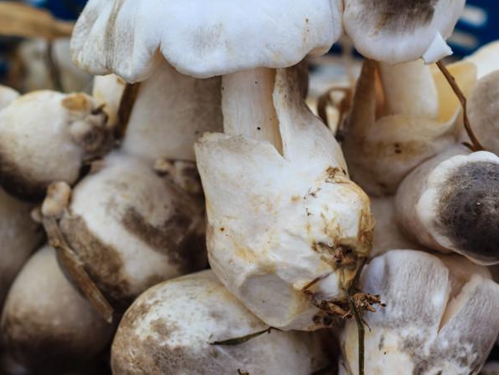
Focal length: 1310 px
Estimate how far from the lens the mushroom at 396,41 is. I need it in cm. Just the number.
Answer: 28.1
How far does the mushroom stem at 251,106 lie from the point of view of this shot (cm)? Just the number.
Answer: 29.5
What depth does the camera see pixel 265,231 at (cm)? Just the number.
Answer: 28.3
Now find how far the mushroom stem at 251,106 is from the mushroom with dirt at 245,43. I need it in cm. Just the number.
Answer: 2.8
